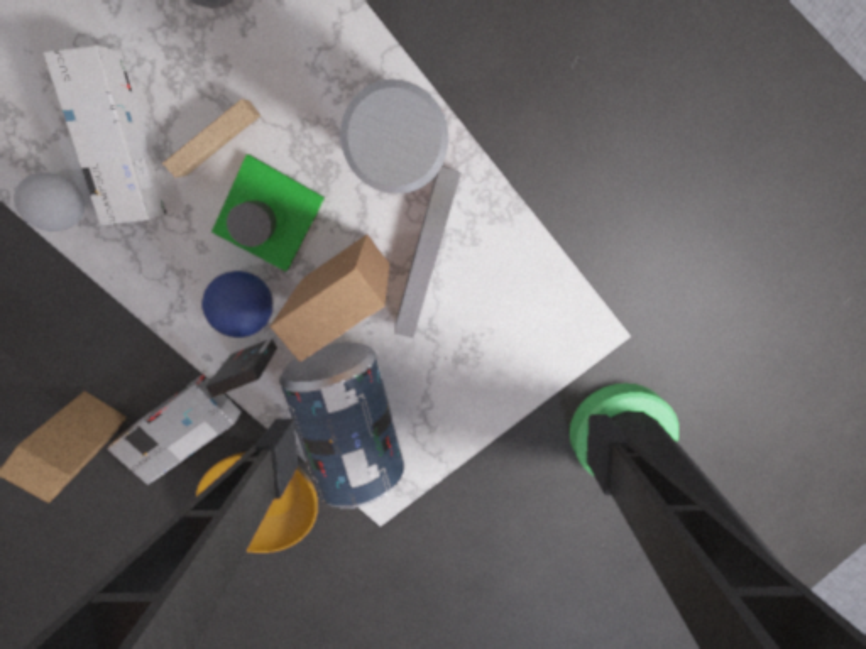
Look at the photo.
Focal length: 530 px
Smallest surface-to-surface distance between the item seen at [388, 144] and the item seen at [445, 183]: 0.9 cm
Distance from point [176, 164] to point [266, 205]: 6.2 cm
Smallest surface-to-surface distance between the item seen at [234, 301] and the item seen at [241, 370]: 1.4 cm
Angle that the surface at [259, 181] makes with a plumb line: 90°
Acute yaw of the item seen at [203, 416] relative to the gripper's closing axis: 35°
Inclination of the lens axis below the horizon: 70°
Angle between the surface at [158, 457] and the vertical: 90°
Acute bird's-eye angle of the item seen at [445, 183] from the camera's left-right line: 74°
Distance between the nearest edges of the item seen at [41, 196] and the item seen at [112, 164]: 1.5 cm
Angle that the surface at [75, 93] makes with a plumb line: 90°
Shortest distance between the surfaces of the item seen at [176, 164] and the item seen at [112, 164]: 1.5 cm
